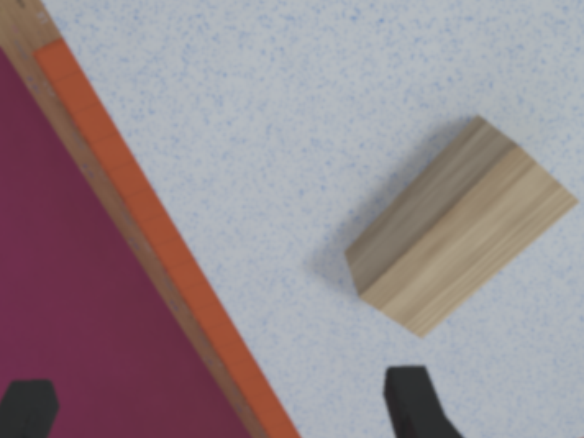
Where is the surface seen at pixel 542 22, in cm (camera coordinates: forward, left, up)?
(25.0, -11.7, 9.2)

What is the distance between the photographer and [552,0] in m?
0.25

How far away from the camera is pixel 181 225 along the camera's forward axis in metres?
0.28

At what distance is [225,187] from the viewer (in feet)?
0.91

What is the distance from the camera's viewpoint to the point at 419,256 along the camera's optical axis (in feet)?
0.83

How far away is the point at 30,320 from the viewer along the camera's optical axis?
2.357 feet

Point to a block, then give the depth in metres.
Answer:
(455, 228), 0.248 metres

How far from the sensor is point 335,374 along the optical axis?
0.35m

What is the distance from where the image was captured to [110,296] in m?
0.96

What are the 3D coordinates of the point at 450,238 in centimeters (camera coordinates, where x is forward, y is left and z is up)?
(25.0, -7.5, -1.0)

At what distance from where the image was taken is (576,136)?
0.28 m
